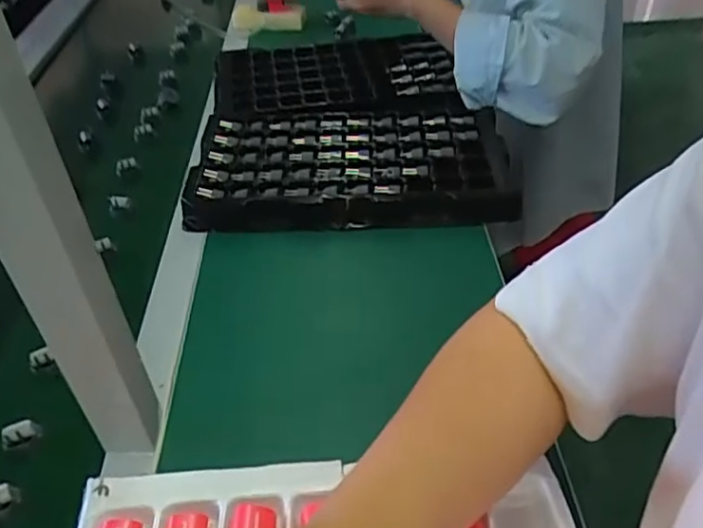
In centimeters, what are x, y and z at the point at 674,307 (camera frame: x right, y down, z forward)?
(14.4, 1.9, 28.3)

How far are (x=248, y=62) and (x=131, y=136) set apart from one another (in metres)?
0.214

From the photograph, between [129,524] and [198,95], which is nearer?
[129,524]

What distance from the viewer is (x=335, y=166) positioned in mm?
717

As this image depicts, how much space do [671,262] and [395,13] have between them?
95.1cm

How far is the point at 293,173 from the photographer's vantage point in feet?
2.337

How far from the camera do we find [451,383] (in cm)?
36.0

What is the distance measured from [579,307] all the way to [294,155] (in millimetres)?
479

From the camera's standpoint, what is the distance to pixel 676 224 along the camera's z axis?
279mm

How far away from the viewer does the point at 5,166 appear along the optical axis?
31.6cm

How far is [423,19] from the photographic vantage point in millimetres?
1141

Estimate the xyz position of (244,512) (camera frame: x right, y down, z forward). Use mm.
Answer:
(-70, 162, 412)

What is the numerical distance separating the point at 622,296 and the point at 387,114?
1.798ft

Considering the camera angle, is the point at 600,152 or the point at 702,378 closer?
the point at 702,378

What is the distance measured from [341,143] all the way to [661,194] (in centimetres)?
49.7

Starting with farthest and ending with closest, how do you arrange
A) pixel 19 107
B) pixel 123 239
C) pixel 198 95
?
pixel 198 95
pixel 123 239
pixel 19 107

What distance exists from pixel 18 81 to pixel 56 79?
1.194m

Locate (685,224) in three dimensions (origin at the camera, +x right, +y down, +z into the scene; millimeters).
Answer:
(145, -17, 274)

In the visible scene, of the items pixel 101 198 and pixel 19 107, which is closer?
pixel 19 107

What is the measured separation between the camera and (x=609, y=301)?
32.4 cm

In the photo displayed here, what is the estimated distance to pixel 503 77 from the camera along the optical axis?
768mm

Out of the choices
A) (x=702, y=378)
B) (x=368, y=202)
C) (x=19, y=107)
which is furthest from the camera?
(x=368, y=202)

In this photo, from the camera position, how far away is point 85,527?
0.418m
